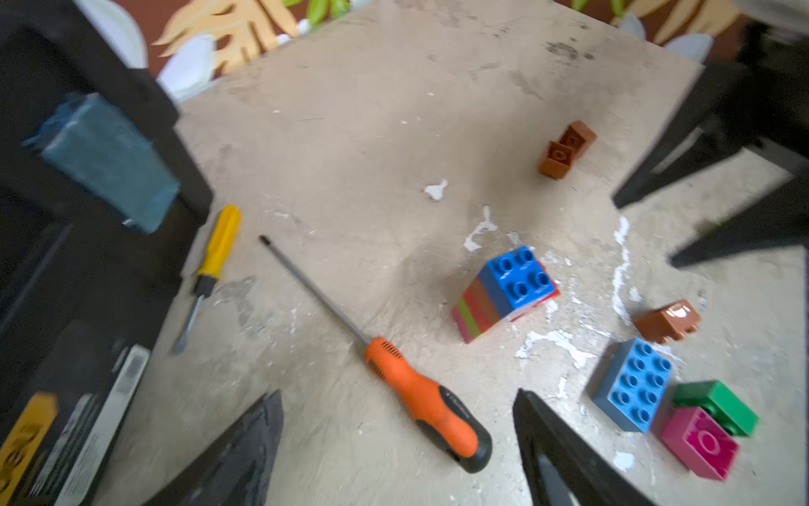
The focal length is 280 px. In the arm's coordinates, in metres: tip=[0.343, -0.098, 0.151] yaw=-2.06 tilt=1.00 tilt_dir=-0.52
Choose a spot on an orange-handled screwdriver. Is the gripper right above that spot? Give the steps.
Orange-handled screwdriver: at (429, 412)
Where the gripper would land: (392, 418)
Offset right in the image ≈ 0.025 m
Offset up in the image ≈ 0.003 m
Image right, in the arm's axes = (cos(yaw), sin(yaw)) = (cos(-2.06), sin(-2.06)) = (-0.470, -0.883)
Image up, in the arm's axes = (-sin(yaw), cos(yaw)) = (0.883, -0.470)
Move = offset right × image right + offset up × image up = 0.025 × (-0.470, -0.883) + 0.003 × (0.883, -0.470) = (-0.009, -0.023) m
New position = tip + move = (0.343, -0.098) + (-0.009, -0.023) = (0.334, -0.121) m
Distance to move = √((-0.009)² + (-0.023)²) = 0.025 m
Lined up (within 0.02 m)? 0.025 ≥ 0.02, so no
